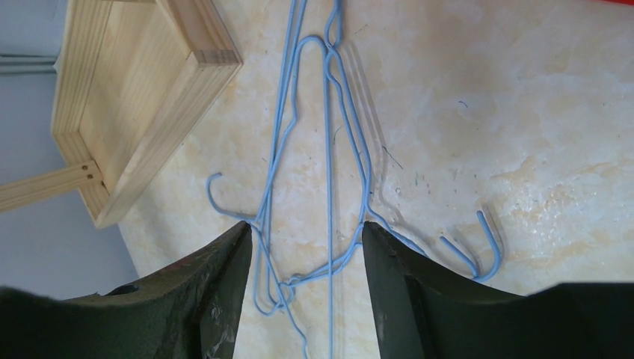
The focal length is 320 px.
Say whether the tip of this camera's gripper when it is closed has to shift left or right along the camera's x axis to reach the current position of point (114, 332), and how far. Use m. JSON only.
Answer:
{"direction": "left", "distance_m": 0.027}

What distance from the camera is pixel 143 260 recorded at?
707 millimetres

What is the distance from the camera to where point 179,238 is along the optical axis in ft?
1.81

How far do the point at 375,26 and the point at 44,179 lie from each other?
2.310 feet

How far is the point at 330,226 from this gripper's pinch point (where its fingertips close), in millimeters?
168

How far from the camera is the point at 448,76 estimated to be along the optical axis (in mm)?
213

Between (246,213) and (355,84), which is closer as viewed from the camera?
(355,84)

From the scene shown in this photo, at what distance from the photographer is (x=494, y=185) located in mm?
215

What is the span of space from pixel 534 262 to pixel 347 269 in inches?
6.42

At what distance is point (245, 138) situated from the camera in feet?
1.19

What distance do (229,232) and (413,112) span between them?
16.7 centimetres

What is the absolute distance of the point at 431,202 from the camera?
0.810 ft

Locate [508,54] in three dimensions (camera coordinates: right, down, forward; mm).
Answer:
(113, -75, 189)

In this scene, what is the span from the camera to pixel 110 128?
0.59 m

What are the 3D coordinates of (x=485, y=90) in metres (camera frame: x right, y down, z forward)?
(0.106, -0.058, 0.202)

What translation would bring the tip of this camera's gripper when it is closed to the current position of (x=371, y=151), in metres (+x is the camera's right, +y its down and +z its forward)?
(0.049, -0.045, 0.118)

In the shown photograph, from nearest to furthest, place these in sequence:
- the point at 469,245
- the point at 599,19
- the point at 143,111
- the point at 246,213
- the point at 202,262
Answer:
the point at 202,262 < the point at 599,19 < the point at 469,245 < the point at 246,213 < the point at 143,111

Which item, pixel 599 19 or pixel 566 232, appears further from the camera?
pixel 566 232

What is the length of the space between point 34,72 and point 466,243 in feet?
3.04

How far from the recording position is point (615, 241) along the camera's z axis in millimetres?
183

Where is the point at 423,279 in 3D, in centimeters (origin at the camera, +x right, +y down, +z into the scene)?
(2.7, 2.5, 8.1)

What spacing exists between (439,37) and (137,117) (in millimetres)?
473

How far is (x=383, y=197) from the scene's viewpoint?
0.894 ft

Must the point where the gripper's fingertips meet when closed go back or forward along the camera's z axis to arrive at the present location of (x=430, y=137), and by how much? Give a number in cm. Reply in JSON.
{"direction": "forward", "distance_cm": 8.4}

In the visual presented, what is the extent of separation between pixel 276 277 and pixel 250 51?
26.2 cm

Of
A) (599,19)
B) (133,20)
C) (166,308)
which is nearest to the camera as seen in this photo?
(166,308)

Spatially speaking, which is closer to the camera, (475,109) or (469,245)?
(475,109)
